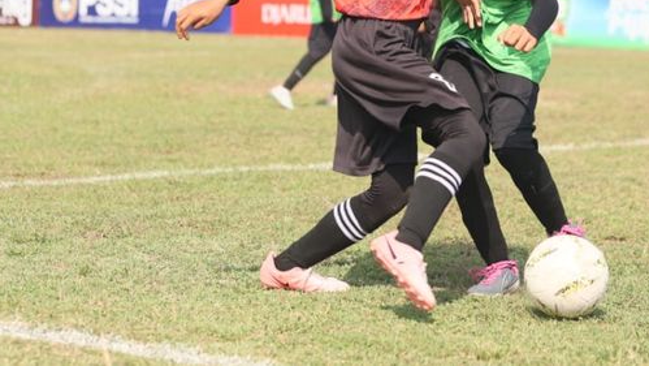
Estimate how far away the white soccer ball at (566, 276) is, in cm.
498.8
